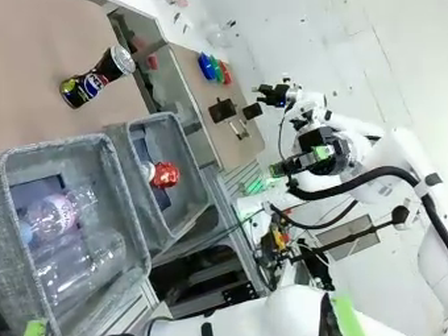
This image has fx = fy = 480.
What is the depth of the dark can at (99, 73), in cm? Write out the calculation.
True size ≈ 14.0 cm
Endpoints: (63, 98), (129, 54)
Size in pixels = √((129 - 63)² + (98 - 54)²) = 79 px
Depth = focal length · true size / size in pixels = 480 · 14.0 / 79 = 85.1 cm
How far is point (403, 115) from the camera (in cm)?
320.5
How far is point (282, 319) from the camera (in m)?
0.85
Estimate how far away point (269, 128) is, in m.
3.49
